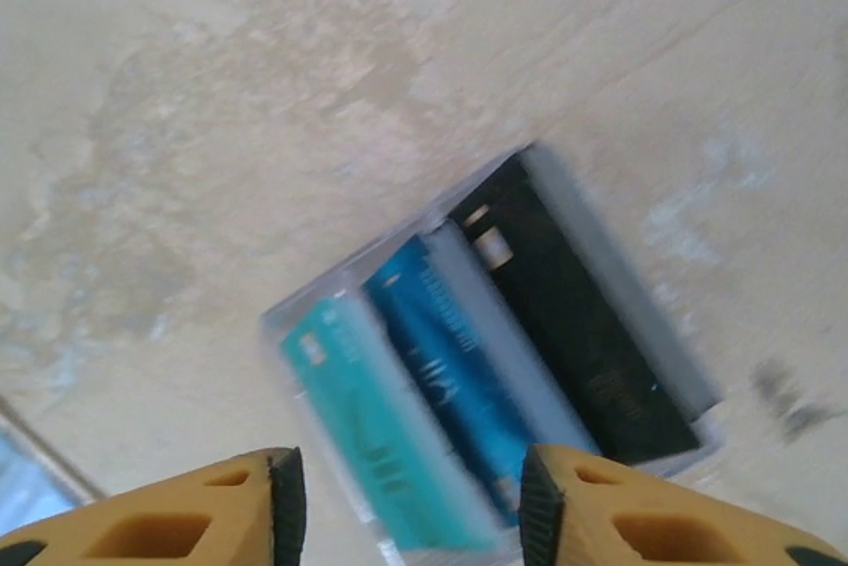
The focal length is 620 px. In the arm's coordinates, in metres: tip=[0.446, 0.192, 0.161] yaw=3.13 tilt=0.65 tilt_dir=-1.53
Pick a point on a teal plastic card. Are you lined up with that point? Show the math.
Teal plastic card: at (366, 428)
Where the gripper would land if lowered straight down: (426, 420)
Offset right in the image ≈ -0.020 m
Offset up in the image ≈ -0.004 m
Image right, in the arm's axes = (cos(yaw), sin(yaw)) = (cos(3.13), sin(3.13)) = (-1.000, 0.012)
Image up, in the arm's axes = (-sin(yaw), cos(yaw)) = (-0.012, -1.000)
Move = offset right × image right + offset up × image up = -0.020 × (-1.000, 0.012) + (-0.004) × (-0.012, -1.000) = (0.020, 0.004) m
Target = tip + move = (0.446, 0.192) + (0.020, 0.004) = (0.466, 0.196) m
Distance to move = √(0.020² + 0.004²) = 0.02040 m
Lined up (within 0.02 m)? 0.02040 ≥ 0.02, so no
